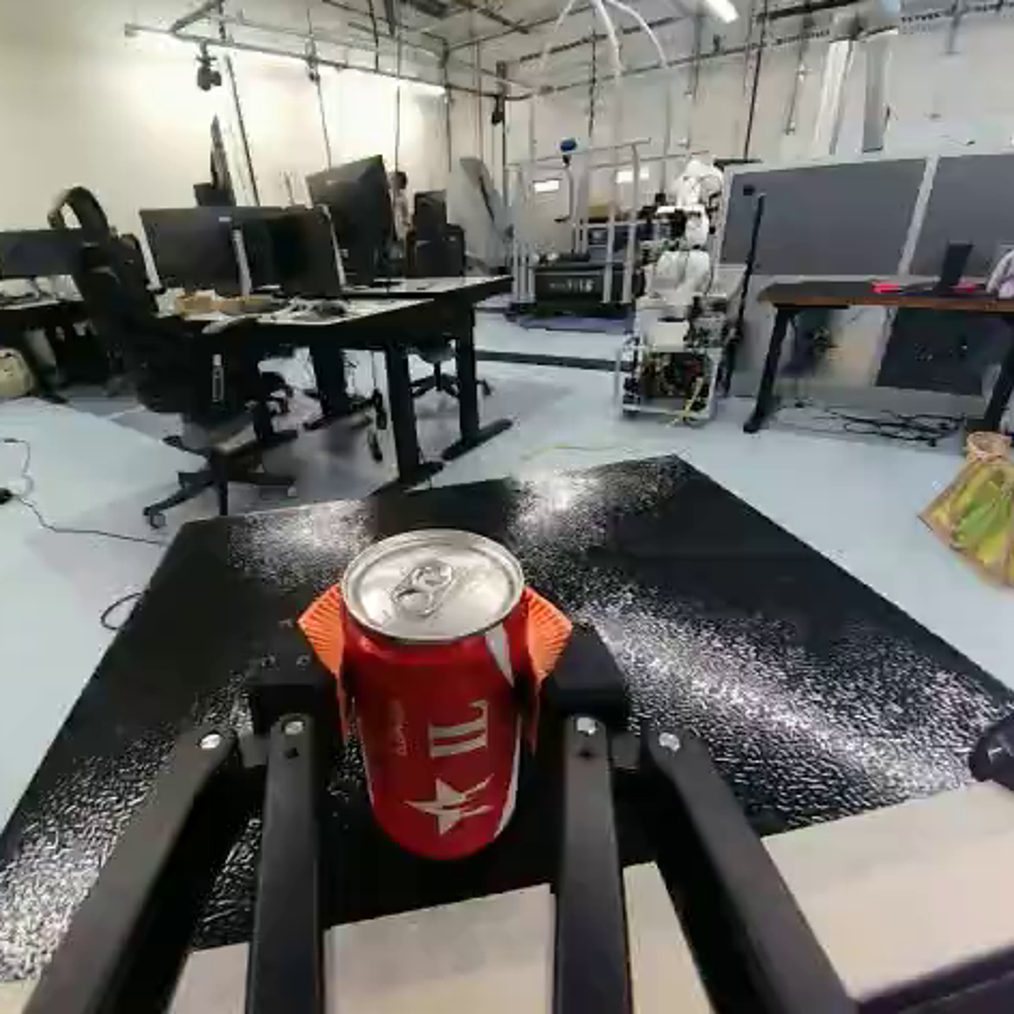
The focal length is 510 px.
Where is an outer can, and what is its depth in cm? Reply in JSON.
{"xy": [439, 660], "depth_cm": 14.0}
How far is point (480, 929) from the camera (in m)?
0.177
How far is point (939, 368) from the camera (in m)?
2.495
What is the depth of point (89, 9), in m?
4.277
